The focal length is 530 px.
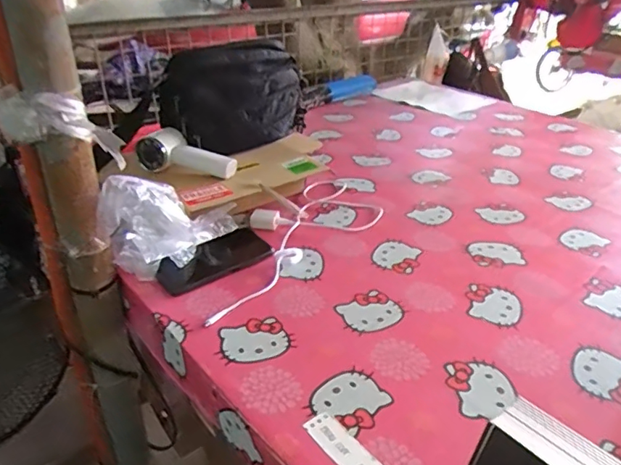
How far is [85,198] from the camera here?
65.0 centimetres

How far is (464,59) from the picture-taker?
5.968 feet

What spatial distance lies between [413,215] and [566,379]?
39.9 centimetres

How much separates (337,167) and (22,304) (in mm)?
767

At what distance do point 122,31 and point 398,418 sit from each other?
1.025m

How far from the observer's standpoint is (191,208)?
778 mm

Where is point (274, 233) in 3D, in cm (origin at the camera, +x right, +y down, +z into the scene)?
(-5.7, 0.2, 85.5)

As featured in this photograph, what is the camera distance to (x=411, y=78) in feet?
5.597

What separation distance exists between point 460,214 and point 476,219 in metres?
0.031

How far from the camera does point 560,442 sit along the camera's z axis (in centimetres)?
31.4

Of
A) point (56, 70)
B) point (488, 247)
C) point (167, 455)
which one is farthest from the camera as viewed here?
point (167, 455)

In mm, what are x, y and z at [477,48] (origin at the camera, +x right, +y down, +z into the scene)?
(580, -638, 1821)

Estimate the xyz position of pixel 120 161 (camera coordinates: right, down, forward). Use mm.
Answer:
(-242, -91, 689)

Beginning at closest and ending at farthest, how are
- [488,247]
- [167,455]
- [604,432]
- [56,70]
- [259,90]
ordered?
[604,432]
[56,70]
[488,247]
[259,90]
[167,455]

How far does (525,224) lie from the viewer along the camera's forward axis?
2.921 feet

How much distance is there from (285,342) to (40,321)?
0.802 meters

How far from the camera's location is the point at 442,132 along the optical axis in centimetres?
128.9

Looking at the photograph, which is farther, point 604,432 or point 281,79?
point 281,79

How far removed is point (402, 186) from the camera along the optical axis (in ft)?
3.329

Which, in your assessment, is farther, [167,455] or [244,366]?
[167,455]

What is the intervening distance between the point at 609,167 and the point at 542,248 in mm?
416

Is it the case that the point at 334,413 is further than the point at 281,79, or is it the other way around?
the point at 281,79

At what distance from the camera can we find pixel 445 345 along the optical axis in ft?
2.059
